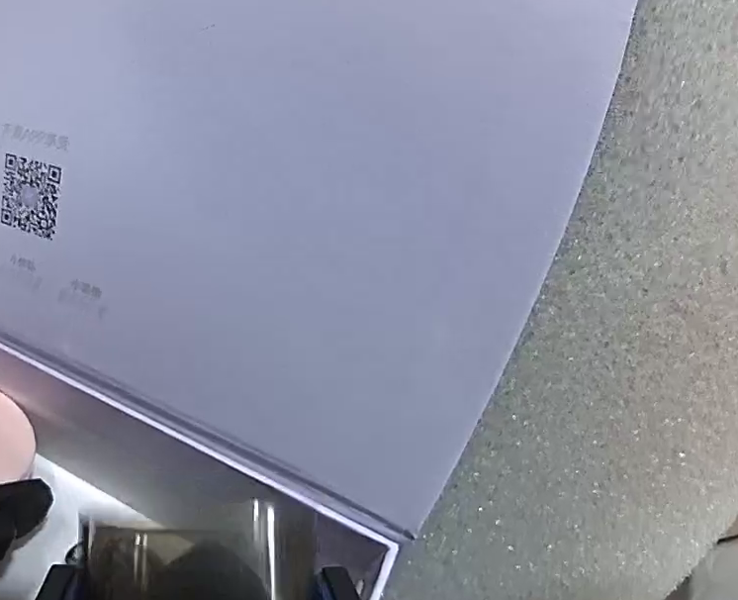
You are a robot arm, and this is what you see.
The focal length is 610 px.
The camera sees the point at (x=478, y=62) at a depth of 4 inches.
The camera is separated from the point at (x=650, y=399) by 4 inches.
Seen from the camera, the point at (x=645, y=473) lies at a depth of 4 inches.
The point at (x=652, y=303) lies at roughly 4 inches from the camera.
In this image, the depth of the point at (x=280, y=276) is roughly 5 inches.
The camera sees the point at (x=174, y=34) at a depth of 4 inches.
